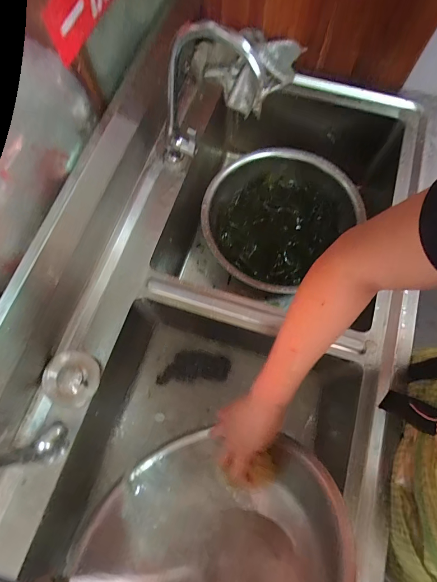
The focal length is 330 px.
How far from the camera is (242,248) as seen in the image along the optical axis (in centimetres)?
85.1

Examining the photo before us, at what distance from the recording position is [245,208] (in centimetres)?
93.1

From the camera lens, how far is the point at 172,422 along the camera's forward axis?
0.76 meters

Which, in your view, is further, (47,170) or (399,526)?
(47,170)

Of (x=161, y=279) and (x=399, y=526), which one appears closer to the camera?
(x=399, y=526)

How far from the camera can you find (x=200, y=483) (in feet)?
1.83

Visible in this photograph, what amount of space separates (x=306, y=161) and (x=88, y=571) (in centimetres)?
92.8

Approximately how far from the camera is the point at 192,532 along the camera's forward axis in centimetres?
50.8

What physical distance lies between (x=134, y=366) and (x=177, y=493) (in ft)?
1.00

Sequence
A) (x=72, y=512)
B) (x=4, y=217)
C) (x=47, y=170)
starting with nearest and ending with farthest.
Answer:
(x=4, y=217) → (x=47, y=170) → (x=72, y=512)

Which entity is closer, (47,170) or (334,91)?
(47,170)

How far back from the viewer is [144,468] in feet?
1.77

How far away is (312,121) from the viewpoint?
34.00 inches

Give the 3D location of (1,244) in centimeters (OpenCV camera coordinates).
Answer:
(-29.7, -6.4, 45.0)

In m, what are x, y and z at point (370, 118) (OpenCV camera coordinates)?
(0.371, -0.422, 0.803)

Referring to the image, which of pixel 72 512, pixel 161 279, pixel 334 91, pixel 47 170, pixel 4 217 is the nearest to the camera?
pixel 4 217

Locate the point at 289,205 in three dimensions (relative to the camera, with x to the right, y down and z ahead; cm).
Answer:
(19.6, -23.3, 90.1)

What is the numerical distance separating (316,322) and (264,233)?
484 mm

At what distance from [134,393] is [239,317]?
0.34 m

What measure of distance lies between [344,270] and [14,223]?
1.431ft

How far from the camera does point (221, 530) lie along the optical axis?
1.678ft

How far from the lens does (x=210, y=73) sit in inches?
29.61

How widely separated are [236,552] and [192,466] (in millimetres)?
136
